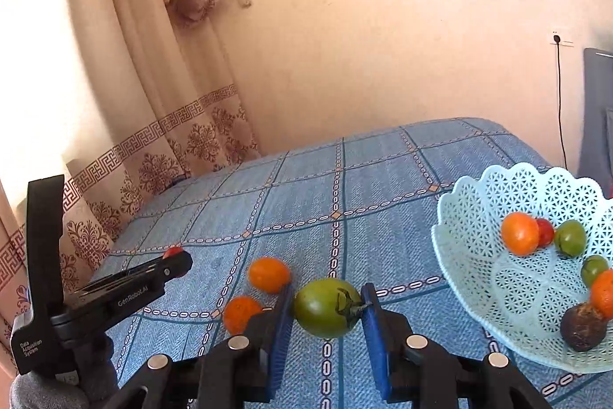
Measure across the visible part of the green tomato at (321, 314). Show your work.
Actual size ~ 2.9 cm
Opposite edges: (310, 334), (343, 280)
Size in the image = sqrt((343 - 310)**2 + (334 - 280)**2) = 63 px
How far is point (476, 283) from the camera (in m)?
0.182
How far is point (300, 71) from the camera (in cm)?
99.7
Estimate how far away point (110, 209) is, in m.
0.524
